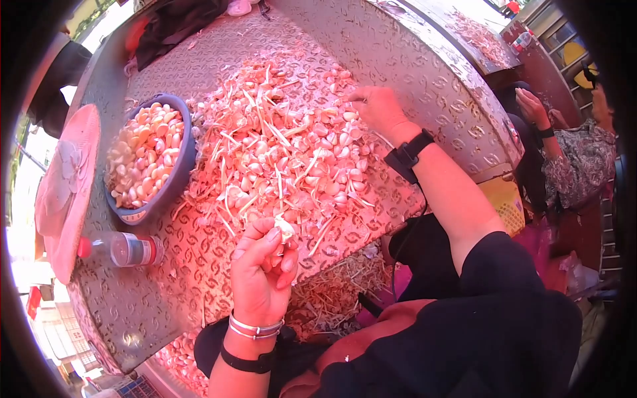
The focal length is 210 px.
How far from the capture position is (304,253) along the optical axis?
0.370m

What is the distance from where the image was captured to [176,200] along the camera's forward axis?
1.220ft

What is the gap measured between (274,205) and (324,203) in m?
0.091

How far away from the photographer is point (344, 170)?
0.385 meters

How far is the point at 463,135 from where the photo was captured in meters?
0.253

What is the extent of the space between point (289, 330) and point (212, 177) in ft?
1.025

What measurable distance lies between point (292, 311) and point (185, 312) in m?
0.423

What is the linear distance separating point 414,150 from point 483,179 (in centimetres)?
14.0

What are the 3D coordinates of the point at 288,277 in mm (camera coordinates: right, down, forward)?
(-32, 78, 216)

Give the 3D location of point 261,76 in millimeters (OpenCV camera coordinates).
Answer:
(-137, -322, 416)

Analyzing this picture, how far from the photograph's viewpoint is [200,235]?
1.214 feet

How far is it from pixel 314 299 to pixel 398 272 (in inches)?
12.75

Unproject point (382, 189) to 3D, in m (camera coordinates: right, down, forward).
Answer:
(0.132, -0.036, 0.397)

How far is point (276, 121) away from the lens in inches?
15.88

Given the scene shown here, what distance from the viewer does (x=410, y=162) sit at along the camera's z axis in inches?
10.97

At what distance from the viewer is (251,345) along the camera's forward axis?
0.185 metres

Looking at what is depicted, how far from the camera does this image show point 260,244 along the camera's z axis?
0.645ft

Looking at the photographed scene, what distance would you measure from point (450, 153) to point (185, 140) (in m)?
0.470
